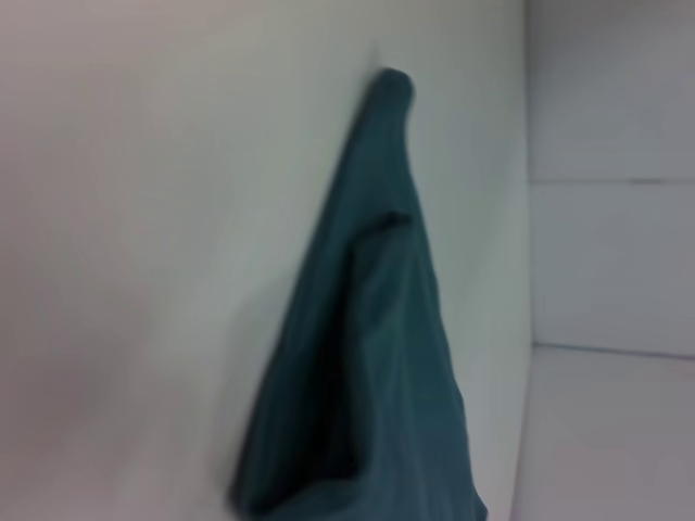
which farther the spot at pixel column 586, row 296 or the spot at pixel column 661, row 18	the spot at pixel column 586, row 296
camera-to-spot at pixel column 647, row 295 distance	115.8 cm
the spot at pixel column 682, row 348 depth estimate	120.9 cm
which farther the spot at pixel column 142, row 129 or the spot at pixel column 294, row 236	the spot at pixel column 294, row 236
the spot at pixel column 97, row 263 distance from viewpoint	15.2 cm
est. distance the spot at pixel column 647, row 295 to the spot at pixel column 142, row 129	115.2 cm
